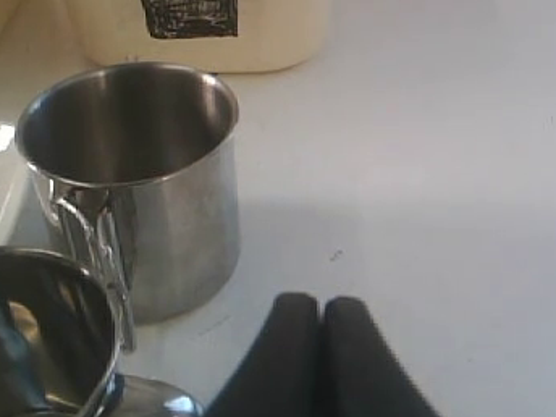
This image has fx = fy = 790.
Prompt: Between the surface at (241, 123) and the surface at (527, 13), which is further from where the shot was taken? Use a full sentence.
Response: Checking the surface at (527, 13) against the surface at (241, 123), the farther from the camera turns out to be the surface at (527, 13).

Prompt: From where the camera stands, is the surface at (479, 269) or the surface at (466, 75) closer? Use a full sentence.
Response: Between the surface at (479, 269) and the surface at (466, 75), the one closer to the camera is the surface at (479, 269).

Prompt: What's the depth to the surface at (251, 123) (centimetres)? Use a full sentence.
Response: The distance between the lens and the surface at (251, 123) is 47.9cm.

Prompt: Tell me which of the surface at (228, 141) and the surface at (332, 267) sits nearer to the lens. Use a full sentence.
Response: Depth-wise, of the surface at (228, 141) and the surface at (332, 267), the nearer is the surface at (228, 141).

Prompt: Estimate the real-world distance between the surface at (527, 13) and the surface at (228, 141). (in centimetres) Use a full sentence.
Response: In the real scene, the surface at (527, 13) and the surface at (228, 141) are separated by 33.3cm, point to point.

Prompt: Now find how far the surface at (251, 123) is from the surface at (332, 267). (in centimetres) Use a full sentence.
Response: The estimated distance from the surface at (251, 123) to the surface at (332, 267) is 13.3cm.

